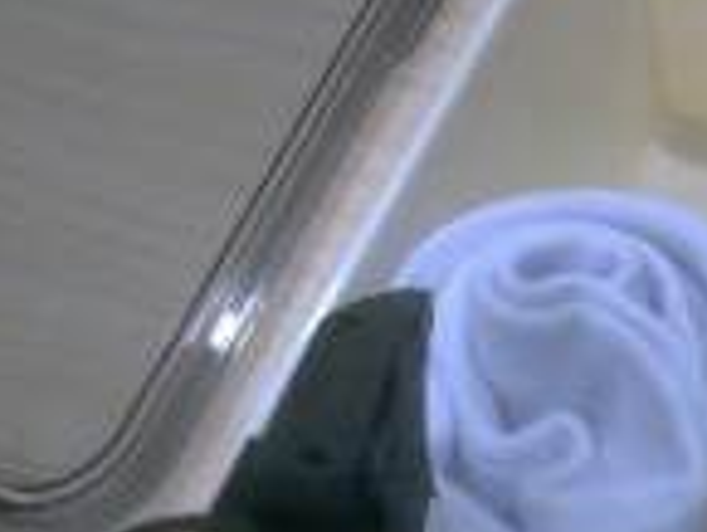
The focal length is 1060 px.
Find the distance between the spot at pixel column 207, row 139 and the camera. Measure in millimeters. Number only.
=> 254
Between the spot at pixel column 504, row 95 and the spot at pixel column 12, row 12, how much farther out is the latter? Measure in millimeters. Number only.
=> 131
How much further away from here is the spot at pixel column 553, row 46 than the spot at pixel column 675, row 500? Measure in millimeters. Number only.
=> 81
Give the depth of the spot at pixel column 124, row 148 relative to the camera. Measure in millimeters. Number only.
=> 261
Work out how far the spot at pixel column 129, row 36 is from the camera's viewpoint. Measure in millimeters. Number only.
=> 278
